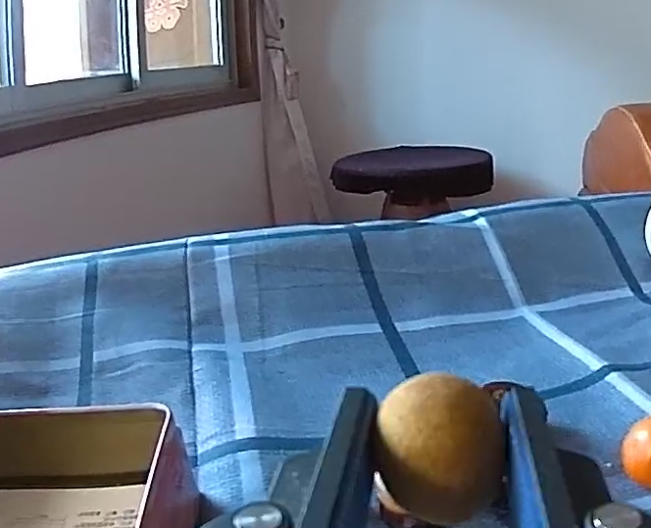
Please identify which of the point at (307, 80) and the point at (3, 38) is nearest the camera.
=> the point at (3, 38)
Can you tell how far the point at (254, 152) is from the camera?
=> about 2.40 meters
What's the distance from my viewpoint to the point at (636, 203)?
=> about 0.48 meters
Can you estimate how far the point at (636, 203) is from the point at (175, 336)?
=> about 0.40 meters
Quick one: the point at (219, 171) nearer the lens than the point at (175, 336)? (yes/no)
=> no
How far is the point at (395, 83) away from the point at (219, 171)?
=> about 0.88 meters
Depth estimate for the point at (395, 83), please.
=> about 2.51 meters
